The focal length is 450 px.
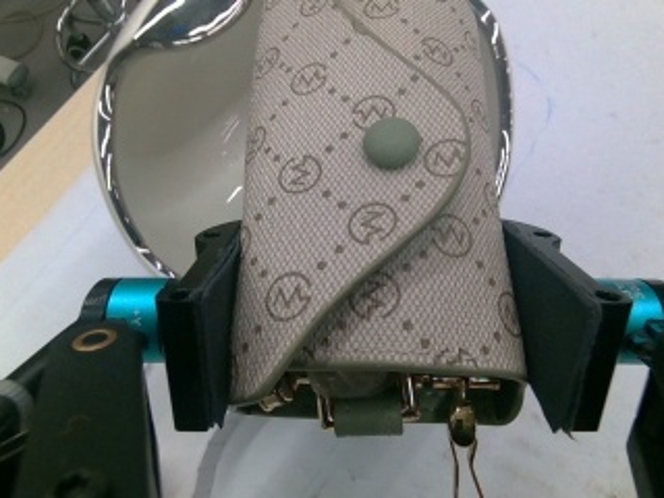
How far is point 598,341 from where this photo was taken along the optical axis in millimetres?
68

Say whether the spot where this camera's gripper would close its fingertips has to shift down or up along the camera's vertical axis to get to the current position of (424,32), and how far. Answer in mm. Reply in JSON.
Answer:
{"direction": "up", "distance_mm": 52}

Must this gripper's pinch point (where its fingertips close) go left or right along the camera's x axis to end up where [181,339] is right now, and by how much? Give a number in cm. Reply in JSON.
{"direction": "left", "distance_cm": 3.3}

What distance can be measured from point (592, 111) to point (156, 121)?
200 millimetres

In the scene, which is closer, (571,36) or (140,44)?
(140,44)

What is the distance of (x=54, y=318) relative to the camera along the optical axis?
0.231 m

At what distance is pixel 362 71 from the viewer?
83mm

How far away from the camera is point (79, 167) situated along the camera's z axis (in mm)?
276

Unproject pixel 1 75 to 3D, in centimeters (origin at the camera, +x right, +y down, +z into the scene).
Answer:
(-86.8, -45.4, 117.2)

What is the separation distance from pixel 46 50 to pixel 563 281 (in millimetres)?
1542

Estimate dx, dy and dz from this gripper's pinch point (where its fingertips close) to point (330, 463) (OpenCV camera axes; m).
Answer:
(-0.010, 0.081, 0.071)

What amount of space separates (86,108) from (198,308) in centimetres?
28.9

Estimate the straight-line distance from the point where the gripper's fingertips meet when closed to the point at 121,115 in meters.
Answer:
0.085

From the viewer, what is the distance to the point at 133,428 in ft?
0.173

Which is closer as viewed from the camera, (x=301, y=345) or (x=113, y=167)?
(x=301, y=345)

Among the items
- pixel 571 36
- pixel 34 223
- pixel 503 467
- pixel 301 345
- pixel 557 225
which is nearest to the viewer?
pixel 301 345

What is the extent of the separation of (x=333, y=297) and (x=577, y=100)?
20.9cm

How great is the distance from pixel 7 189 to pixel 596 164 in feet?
1.125

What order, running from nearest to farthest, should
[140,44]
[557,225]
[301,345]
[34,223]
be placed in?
[301,345] < [140,44] < [557,225] < [34,223]

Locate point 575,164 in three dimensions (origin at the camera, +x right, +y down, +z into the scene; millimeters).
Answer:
(114, -39, 209)

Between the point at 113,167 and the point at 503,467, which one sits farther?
the point at 503,467

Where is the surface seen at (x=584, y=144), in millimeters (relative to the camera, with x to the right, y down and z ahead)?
(119, -50, 212)

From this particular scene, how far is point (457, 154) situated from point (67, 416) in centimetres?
6.7

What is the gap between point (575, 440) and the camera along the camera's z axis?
172mm

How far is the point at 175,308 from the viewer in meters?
0.069

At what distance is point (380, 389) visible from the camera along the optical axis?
7.8cm

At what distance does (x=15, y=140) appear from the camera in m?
1.161
